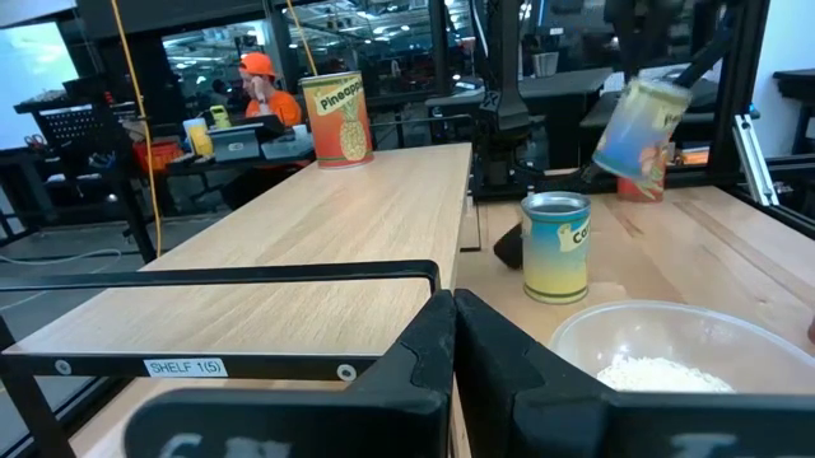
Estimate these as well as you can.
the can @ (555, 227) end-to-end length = 114 mm
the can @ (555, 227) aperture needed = 61 mm
